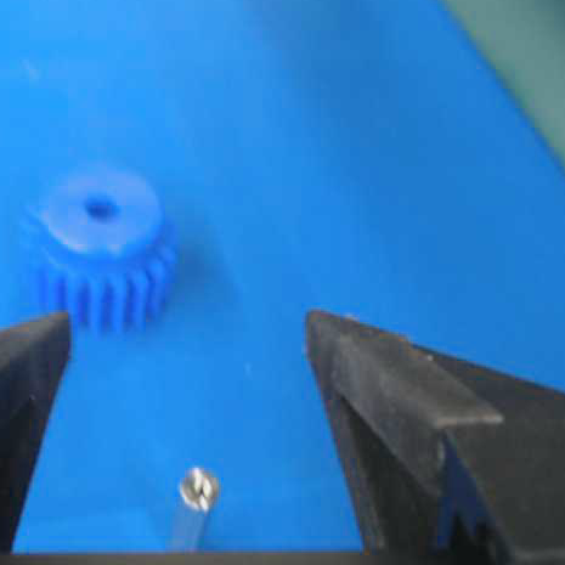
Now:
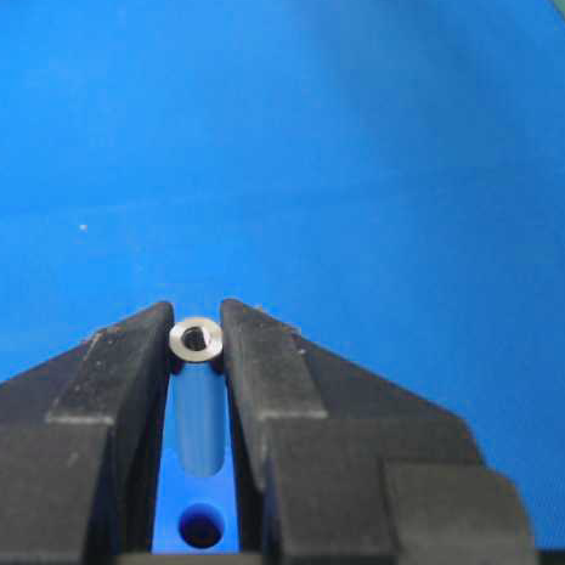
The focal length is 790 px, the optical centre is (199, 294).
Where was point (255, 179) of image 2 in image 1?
[171, 71]
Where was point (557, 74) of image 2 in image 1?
[409, 25]
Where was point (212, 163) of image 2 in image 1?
[139, 58]
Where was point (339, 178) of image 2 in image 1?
[236, 75]
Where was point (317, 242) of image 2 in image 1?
[213, 113]
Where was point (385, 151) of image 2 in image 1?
[273, 62]
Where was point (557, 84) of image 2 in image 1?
[408, 31]
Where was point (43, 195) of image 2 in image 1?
[4, 66]
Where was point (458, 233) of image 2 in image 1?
[320, 116]
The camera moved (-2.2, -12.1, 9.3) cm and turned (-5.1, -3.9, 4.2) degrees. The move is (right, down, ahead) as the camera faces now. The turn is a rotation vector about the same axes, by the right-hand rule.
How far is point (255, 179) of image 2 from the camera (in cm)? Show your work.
In image 1: (171, 71)
Lens distortion: small
Corrected for the turn = (171, 71) rotated by (5.1, 3.9, -4.2) degrees = (205, -6)
Shift in y = -6 - 179 = -185 px
Pixels from centre = -6 - 294 = -300 px
Depth = (focal length * move down - pixels from centre * move ahead) / shift = (790 * (-12.1) - (-300) * 9.3) / (-185) = (-9559 - (-2790)) / (-185) = -6769 / (-185) = 36.6 cm
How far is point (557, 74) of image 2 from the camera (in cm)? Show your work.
In image 1: (409, 25)
Lens distortion: small
Corrected for the turn = (409, 25) rotated by (5.1, 3.9, -4.2) degrees = (452, -80)
Shift in y = -80 - 74 = -154 px
Pixels from centre = -80 - 294 = -374 px
Depth = (focal length * move down - pixels from centre * move ahead) / shift = (790 * (-12.1) - (-374) * 9.3) / (-154) = (-9559 - (-3478.2)) / (-154) = -6080.8 / (-154) = 39.5 cm
